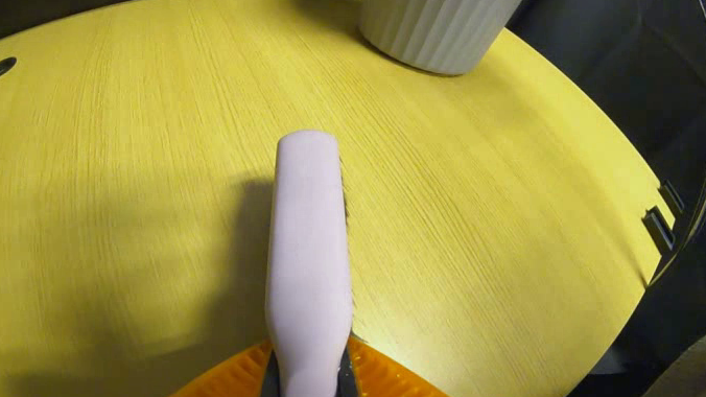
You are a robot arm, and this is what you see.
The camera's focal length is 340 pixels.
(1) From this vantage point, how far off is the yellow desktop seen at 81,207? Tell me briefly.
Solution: 18.5 centimetres or so.
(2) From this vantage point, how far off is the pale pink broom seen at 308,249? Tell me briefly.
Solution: 13.4 centimetres or so.
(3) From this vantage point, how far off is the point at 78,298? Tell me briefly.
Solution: 15.2 centimetres or so.
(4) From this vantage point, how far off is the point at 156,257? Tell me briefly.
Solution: 18.8 centimetres or so.
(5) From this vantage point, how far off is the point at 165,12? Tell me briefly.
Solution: 35.5 centimetres or so.
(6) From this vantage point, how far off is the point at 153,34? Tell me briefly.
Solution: 31.8 centimetres or so.
